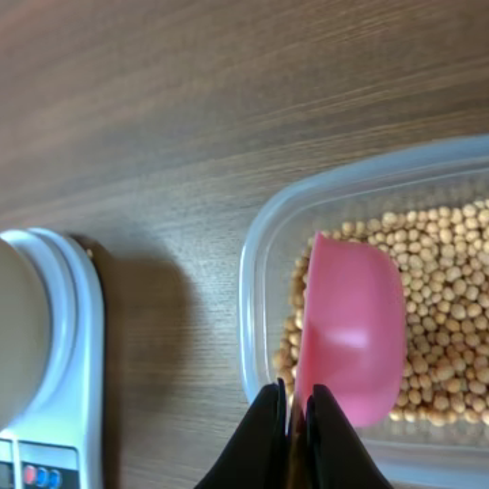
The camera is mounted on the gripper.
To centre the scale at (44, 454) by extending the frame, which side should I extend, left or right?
left
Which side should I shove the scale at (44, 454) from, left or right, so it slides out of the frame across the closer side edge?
right
